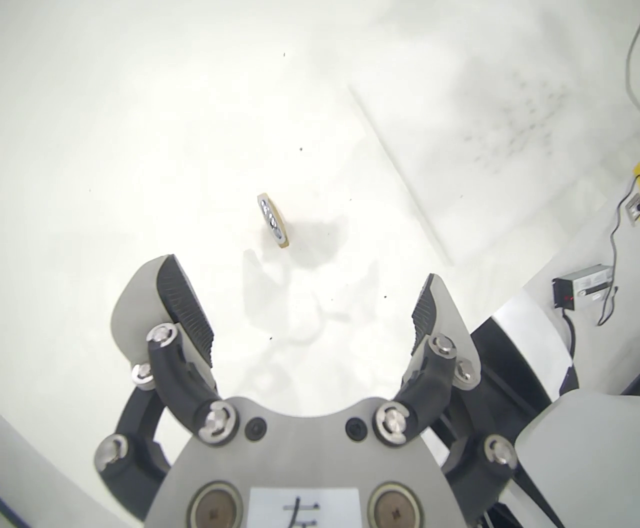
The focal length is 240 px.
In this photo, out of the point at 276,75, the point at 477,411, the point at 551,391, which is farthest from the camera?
the point at 551,391

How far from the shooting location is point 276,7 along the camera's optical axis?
0.190m

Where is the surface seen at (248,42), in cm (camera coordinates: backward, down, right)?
(-19.2, -18.7, -5.3)

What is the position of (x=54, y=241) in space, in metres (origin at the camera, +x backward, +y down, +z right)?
(-0.198, -0.020, -0.228)

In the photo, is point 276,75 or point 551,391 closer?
point 276,75

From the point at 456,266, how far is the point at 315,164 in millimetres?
172

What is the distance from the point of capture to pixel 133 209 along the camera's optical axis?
20.1cm

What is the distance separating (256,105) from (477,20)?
0.759ft

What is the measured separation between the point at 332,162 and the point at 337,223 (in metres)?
0.054

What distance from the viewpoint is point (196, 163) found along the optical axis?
0.202m

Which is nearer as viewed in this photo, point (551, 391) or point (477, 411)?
point (477, 411)

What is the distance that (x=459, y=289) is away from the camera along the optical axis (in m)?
0.243

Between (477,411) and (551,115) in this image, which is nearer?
(477,411)

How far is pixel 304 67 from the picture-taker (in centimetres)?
19.9

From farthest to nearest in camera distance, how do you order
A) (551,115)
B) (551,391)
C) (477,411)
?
(551,391), (551,115), (477,411)

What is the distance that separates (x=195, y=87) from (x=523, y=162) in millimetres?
318

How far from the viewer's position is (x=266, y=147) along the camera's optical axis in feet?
0.674

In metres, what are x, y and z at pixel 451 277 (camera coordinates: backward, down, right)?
(-0.240, 0.014, 0.143)

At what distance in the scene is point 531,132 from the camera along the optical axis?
0.742 feet

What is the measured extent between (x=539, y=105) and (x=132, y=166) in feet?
1.298

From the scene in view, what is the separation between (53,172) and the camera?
0.190 metres

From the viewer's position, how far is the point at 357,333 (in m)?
0.239

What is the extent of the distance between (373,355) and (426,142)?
0.213m
